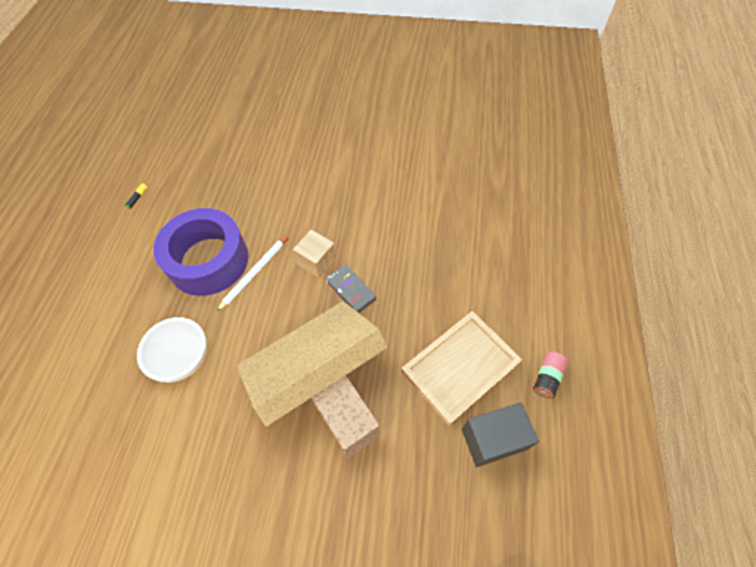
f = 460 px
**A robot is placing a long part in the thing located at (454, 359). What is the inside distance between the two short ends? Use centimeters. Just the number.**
10.7

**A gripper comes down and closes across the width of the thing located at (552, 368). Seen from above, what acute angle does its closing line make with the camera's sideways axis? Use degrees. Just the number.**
31

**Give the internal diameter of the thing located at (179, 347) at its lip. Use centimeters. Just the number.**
7.4

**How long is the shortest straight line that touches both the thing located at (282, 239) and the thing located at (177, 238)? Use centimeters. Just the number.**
0.7

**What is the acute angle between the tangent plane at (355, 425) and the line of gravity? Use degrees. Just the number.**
90

